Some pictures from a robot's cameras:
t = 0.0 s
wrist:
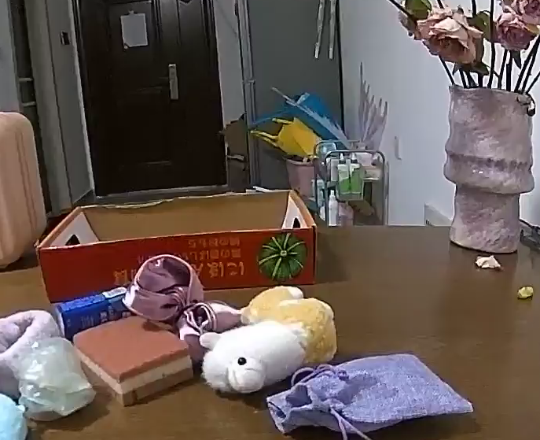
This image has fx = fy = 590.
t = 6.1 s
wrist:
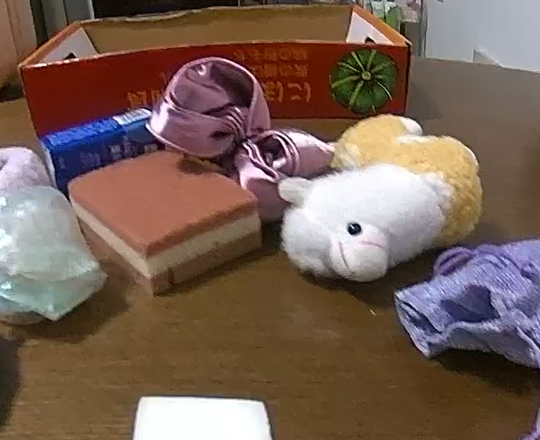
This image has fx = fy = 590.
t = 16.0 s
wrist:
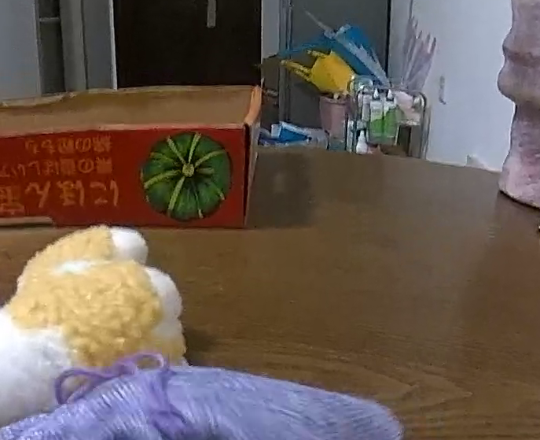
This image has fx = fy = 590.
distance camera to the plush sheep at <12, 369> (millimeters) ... 159
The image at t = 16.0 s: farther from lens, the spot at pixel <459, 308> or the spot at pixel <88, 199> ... spot at pixel <88, 199>
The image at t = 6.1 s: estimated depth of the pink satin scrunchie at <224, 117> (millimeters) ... 346
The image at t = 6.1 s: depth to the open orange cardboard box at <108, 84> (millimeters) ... 487
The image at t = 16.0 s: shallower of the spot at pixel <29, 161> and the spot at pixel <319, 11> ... spot at pixel <29, 161>
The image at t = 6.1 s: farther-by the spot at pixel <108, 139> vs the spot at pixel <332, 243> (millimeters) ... 75
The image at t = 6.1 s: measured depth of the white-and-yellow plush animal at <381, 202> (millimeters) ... 286
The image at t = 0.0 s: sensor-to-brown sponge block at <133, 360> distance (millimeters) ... 462
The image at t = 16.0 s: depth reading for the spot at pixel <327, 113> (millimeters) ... 2820
